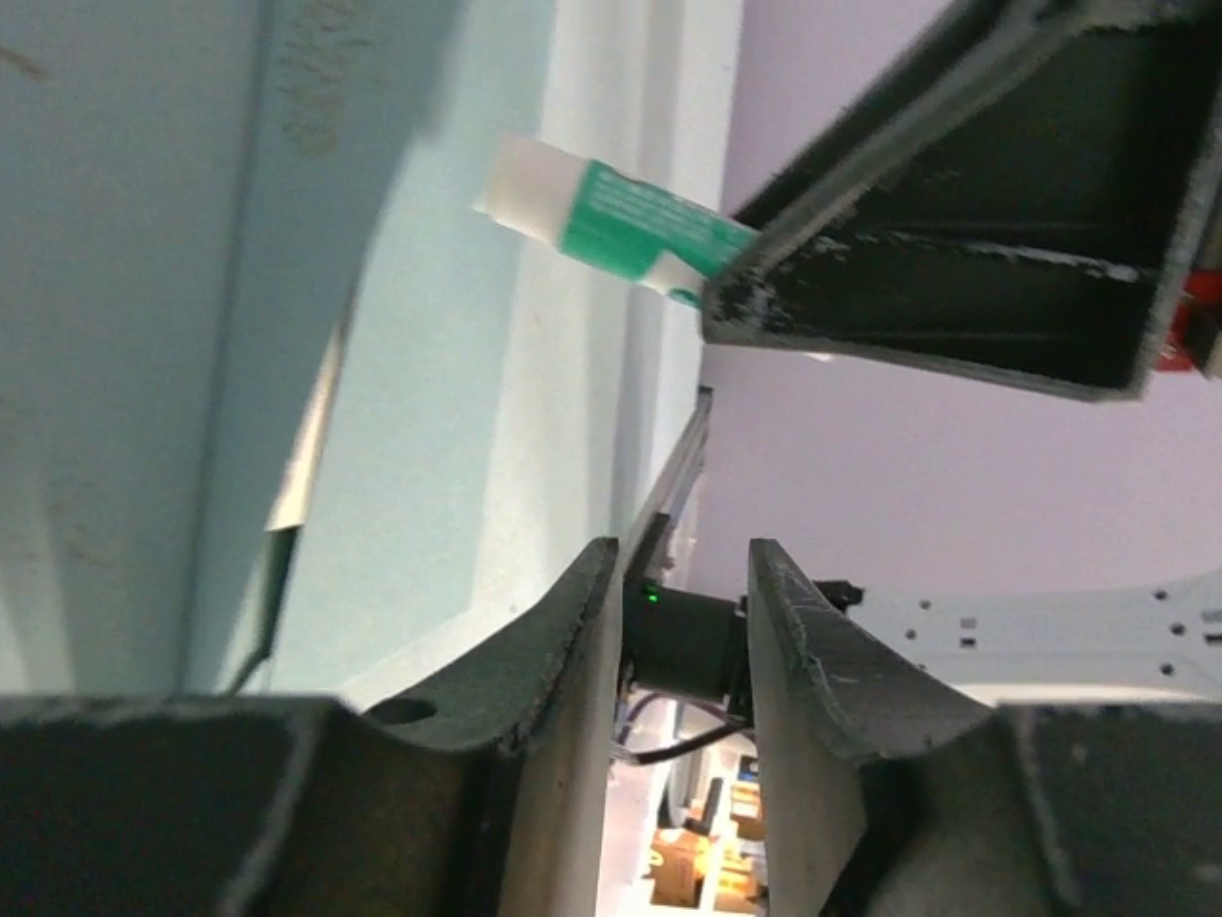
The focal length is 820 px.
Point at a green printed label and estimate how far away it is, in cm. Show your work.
Position in the image: (632, 224)
Opposite edges: (574, 205), (721, 267)
Size in pixels = √((721 - 574)² + (267 - 205)²) = 160 px
True size ≈ 3.1 cm
Depth = focal length · true size / size in pixels = 820 · 3.1 / 160 = 15.9 cm
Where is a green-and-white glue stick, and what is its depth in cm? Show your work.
Position in the image: (558, 195)
Opposite edges: (493, 169), (721, 268)
Size in pixels = √((721 - 493)² + (268 - 169)²) = 249 px
True size ≈ 4.8 cm
Depth = focal length · true size / size in pixels = 820 · 4.8 / 249 = 15.8 cm
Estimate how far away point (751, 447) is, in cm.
78.9
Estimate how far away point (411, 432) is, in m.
0.20
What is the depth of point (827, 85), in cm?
64.6
